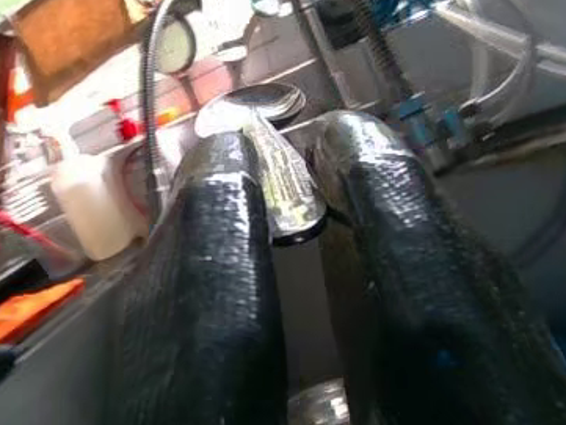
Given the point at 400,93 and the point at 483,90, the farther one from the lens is the point at 483,90.
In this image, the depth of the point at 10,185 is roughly 0.845 metres.
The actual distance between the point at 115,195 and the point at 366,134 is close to 0.790 metres.
